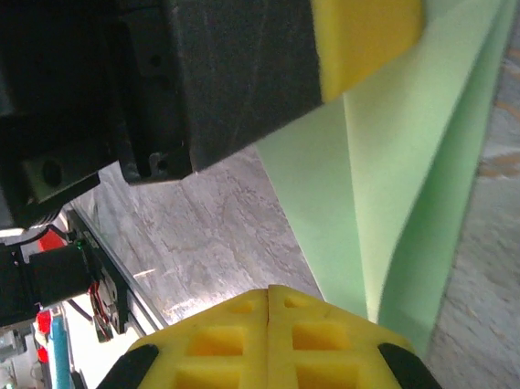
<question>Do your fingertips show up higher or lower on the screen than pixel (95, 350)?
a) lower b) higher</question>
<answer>b</answer>
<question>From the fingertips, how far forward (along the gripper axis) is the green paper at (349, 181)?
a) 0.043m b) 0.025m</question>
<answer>a</answer>
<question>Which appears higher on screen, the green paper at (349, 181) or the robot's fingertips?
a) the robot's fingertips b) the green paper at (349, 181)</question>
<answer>b</answer>
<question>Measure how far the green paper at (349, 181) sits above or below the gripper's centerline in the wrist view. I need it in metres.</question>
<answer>0.014m up</answer>
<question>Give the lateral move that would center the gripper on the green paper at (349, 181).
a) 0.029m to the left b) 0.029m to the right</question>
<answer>b</answer>
